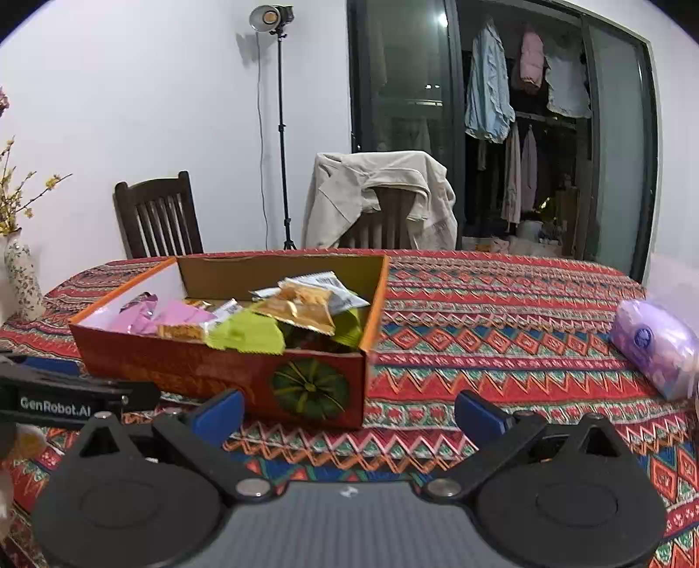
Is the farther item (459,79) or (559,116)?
(559,116)

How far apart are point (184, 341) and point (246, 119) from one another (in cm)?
171.3

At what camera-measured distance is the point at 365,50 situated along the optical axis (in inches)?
58.38

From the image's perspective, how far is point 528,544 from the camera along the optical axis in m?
0.04

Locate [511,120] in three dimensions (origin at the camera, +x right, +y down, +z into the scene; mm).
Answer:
(1221, -1479, 1920)

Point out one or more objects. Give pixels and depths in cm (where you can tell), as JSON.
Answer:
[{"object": "orange cardboard box", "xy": [196, 367], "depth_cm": 23.0}, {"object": "pink bag", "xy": [174, 316], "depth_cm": 32.8}, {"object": "flowered vase", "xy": [22, 279]}, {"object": "green packet", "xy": [246, 331], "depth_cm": 21.8}, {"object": "light stand", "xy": [281, 126], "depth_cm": 156.2}, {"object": "beige jacket", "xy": [336, 196], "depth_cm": 112.0}]

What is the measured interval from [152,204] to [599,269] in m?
1.32

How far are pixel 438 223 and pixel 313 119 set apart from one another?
107.4 centimetres

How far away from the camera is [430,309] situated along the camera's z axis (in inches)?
16.34

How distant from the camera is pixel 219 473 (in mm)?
59

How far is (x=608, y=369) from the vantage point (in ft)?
0.88

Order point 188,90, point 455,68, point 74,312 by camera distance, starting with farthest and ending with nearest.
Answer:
point 455,68, point 188,90, point 74,312

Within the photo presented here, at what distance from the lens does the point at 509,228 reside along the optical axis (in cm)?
304.5

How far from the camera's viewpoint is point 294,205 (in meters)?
1.80

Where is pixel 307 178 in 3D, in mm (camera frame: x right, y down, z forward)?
(-247, -789, 1748)

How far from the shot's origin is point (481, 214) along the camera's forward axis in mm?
3014

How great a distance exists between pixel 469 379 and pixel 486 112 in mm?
2449

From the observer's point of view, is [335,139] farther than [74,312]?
Yes
